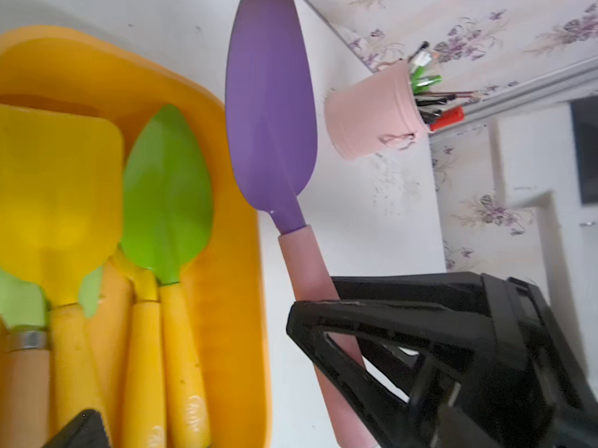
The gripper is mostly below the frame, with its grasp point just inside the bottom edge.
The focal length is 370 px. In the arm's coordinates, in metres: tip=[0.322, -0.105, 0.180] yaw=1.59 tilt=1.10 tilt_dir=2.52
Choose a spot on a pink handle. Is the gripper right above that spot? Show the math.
Pink handle: at (309, 276)
Spot straight below the gripper: (57, 391)
Error right in the picture ≈ 0.055 m
Error up in the picture ≈ 0.048 m
Picture right, in the arm's axes = (cos(yaw), sin(yaw)) = (cos(1.59), sin(1.59)) = (-0.019, 1.000)
Picture up, in the arm's axes = (-sin(yaw), cos(yaw)) = (-1.000, -0.019)
Move = error right × picture right + error up × picture up = 0.055 × (-0.019, 1.000) + 0.048 × (-1.000, -0.019) = (-0.049, 0.054) m
Target = tip + move = (0.322, -0.105) + (-0.049, 0.054) = (0.273, -0.051) m
Length of the move = √((-0.049)² + 0.054²) = 0.073 m
Lined up (within 0.02 m)? 0.073 ≥ 0.02, so no
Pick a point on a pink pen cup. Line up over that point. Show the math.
Pink pen cup: at (371, 114)
Spot straight below the gripper: (57, 391)
Error right in the picture ≈ 0.294 m
Error up in the picture ≈ 0.280 m
Picture right, in the arm's axes = (cos(yaw), sin(yaw)) = (cos(1.59), sin(1.59)) = (-0.019, 1.000)
Picture up, in the arm's axes = (-sin(yaw), cos(yaw)) = (-1.000, -0.019)
Move = error right × picture right + error up × picture up = 0.294 × (-0.019, 1.000) + 0.280 × (-1.000, -0.019) = (-0.286, 0.289) m
Target = tip + move = (0.322, -0.105) + (-0.286, 0.289) = (0.036, 0.184) m
Length of the move = √((-0.286)² + 0.289²) = 0.407 m
Lined up already (within 0.02 m)? 0.407 ≥ 0.02, so no
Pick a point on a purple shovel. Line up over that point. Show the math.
Purple shovel: at (272, 132)
Spot straight below the gripper: (57, 391)
Error right in the picture ≈ 0.025 m
Error up in the picture ≈ 0.104 m
Picture right, in the arm's axes = (cos(yaw), sin(yaw)) = (cos(1.59), sin(1.59)) = (-0.019, 1.000)
Picture up, in the arm's axes = (-sin(yaw), cos(yaw)) = (-1.000, -0.019)
Move = error right × picture right + error up × picture up = 0.025 × (-0.019, 1.000) + 0.104 × (-1.000, -0.019) = (-0.104, 0.023) m
Target = tip + move = (0.322, -0.105) + (-0.104, 0.023) = (0.218, -0.082) m
Length of the move = √((-0.104)² + 0.023²) = 0.107 m
Lined up already (within 0.02 m)? 0.107 ≥ 0.02, so no
